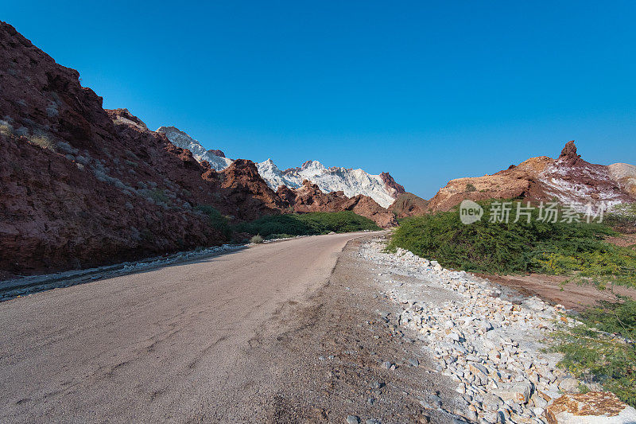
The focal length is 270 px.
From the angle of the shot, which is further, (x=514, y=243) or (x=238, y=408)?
(x=514, y=243)

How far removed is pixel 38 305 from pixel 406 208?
61.4m

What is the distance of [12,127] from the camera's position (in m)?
8.98

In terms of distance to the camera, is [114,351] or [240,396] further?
[114,351]

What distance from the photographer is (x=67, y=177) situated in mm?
8859

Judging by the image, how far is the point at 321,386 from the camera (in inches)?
97.7

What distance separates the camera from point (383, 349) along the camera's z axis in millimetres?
3299

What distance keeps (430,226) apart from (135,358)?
1087 centimetres

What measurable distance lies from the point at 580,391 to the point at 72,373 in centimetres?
464

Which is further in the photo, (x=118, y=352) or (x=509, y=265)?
(x=509, y=265)

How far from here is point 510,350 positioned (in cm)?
326

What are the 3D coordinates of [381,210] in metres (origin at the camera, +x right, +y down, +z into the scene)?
(12.11, -0.30, 51.16)

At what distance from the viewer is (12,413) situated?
1.97 m

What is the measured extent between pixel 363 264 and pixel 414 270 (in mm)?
1879

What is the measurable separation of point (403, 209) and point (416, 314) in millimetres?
58896

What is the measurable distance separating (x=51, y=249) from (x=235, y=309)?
20.9 feet

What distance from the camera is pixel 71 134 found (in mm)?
12688

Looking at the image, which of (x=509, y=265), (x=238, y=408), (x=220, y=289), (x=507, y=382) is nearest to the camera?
(x=238, y=408)

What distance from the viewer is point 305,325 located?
3.93 meters

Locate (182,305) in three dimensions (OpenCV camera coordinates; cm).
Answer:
(-229, 157, 452)

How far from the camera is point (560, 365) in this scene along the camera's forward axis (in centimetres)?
268

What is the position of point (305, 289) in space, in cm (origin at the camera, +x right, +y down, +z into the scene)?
(-28, 174, 602)

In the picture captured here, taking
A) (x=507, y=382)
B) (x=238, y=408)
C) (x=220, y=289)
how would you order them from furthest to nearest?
(x=220, y=289), (x=507, y=382), (x=238, y=408)
